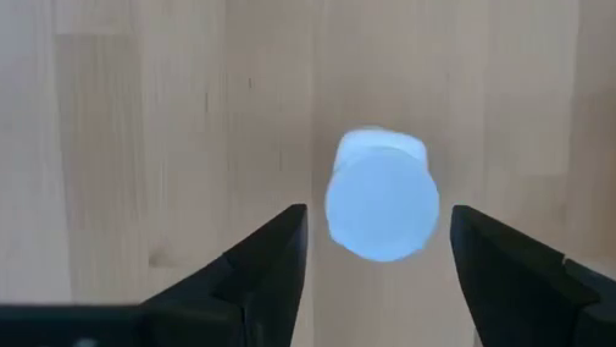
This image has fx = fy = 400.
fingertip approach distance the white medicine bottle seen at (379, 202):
0.024 m
